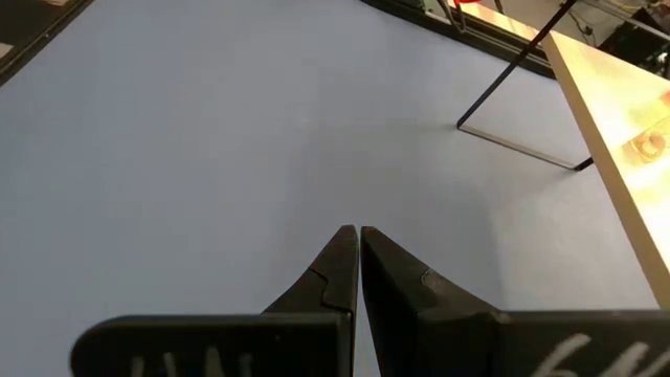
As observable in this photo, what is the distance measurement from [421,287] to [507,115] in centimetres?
50.6

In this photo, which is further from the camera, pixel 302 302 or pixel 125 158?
pixel 125 158

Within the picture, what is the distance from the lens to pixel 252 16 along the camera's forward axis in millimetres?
432

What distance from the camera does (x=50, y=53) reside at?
1.008 feet

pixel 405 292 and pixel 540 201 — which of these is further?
pixel 540 201

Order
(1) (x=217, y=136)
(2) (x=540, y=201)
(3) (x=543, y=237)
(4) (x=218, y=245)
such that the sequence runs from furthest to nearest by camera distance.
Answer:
(2) (x=540, y=201)
(3) (x=543, y=237)
(1) (x=217, y=136)
(4) (x=218, y=245)

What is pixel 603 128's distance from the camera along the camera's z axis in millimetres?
254

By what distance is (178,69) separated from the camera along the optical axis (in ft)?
1.132

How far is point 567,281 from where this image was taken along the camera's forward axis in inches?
14.22

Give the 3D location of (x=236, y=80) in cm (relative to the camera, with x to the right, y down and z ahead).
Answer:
(-10.3, -11.5, 36.3)

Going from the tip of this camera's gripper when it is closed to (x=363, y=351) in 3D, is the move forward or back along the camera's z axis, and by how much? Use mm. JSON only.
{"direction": "forward", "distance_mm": 147}

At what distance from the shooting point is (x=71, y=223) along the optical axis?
23.9 centimetres

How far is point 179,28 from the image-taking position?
1.237 feet

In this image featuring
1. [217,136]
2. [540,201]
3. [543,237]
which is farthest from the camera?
[540,201]

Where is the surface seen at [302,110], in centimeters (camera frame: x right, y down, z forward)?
(-3.3, -8.4, 37.0)

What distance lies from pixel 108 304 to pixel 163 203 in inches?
3.15

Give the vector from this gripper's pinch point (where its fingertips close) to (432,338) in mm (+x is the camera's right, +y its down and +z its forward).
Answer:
(5, 5, -56)

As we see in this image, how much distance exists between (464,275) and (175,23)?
0.407 metres

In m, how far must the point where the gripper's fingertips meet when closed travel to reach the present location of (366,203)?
0.223

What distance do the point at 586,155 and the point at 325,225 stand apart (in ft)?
1.464

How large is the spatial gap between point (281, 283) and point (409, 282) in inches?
8.21

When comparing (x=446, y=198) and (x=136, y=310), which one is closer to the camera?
(x=136, y=310)

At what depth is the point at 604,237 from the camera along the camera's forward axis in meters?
0.421

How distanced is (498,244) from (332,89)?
0.252 meters

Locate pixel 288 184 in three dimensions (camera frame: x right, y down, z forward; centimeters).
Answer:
(-4.1, -0.3, 31.3)

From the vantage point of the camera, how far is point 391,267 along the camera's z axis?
3.02 inches

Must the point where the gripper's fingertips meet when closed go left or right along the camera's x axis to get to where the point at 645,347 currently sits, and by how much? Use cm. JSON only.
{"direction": "right", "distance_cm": 2.3}
